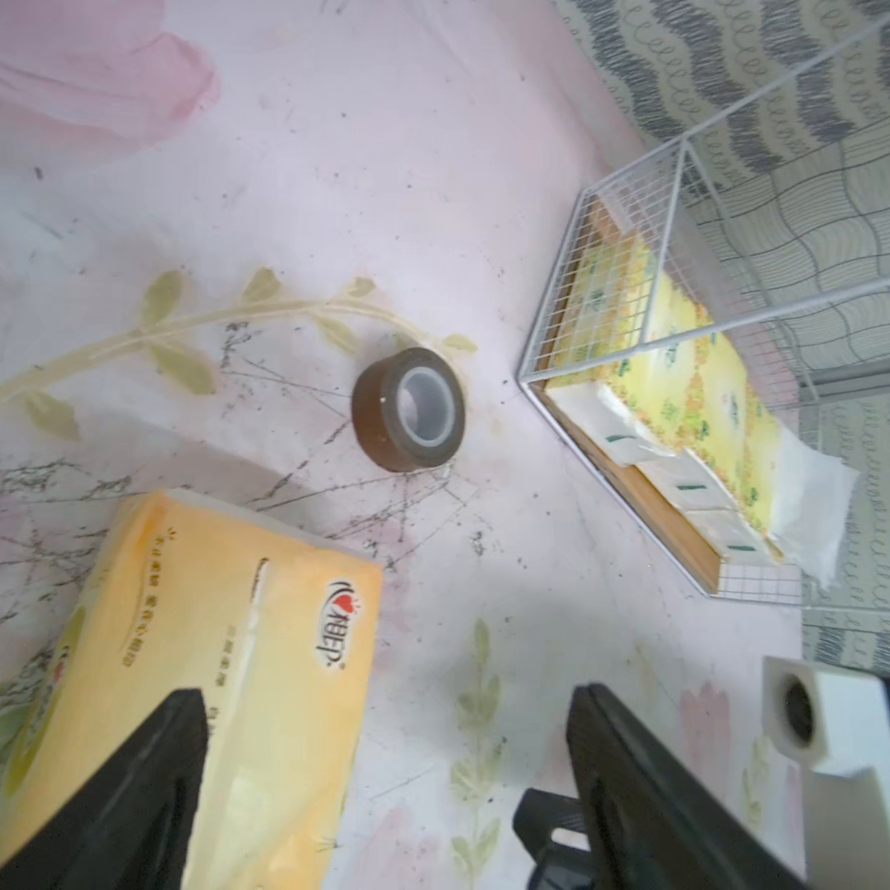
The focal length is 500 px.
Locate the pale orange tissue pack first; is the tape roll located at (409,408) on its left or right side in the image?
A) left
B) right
B)

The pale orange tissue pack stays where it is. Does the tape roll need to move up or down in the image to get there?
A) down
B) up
A)

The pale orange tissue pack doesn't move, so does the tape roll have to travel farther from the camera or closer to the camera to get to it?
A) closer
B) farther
A)

